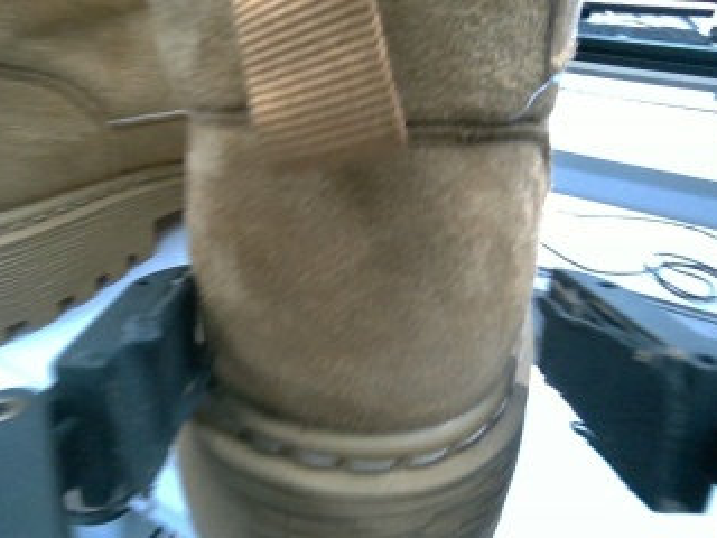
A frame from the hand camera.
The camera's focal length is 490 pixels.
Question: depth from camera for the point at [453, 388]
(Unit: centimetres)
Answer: It's 8 centimetres away.

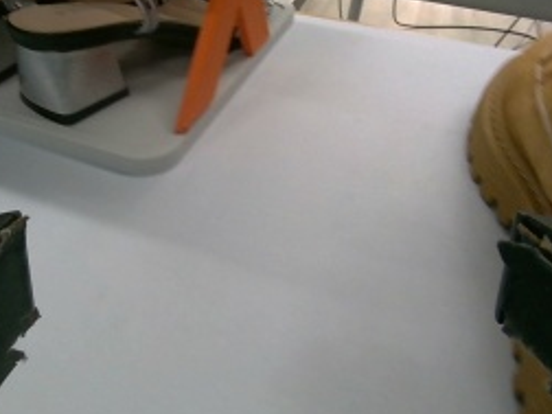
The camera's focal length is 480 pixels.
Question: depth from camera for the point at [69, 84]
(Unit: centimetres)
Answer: It's 25 centimetres away.

